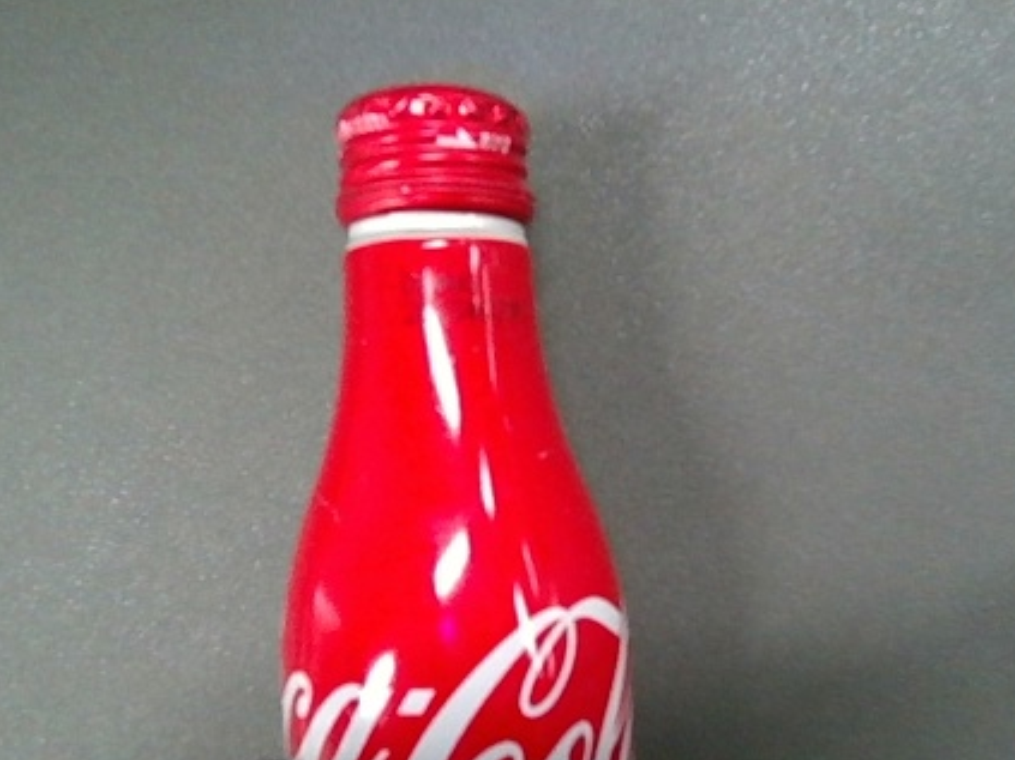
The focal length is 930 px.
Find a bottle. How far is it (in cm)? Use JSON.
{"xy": [459, 624], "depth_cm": 11.4}
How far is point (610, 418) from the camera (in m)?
0.158
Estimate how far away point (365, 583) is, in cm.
11.8
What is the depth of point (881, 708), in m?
0.156
